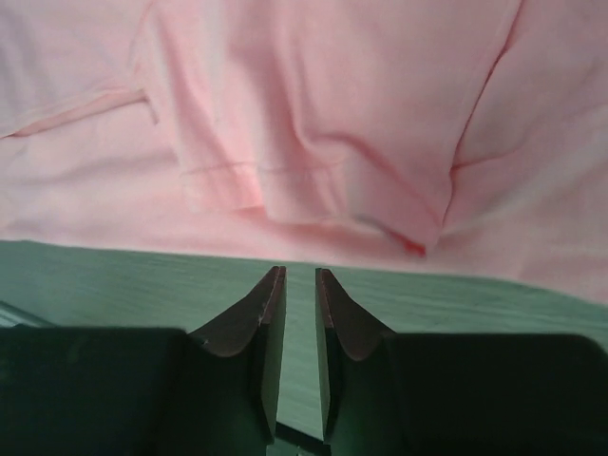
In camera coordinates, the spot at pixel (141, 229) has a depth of 28.3 centimetres.
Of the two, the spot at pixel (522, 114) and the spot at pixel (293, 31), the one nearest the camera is the spot at pixel (522, 114).
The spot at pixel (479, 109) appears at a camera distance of 13.4 centimetres.
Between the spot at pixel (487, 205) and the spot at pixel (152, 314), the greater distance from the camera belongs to the spot at pixel (152, 314).
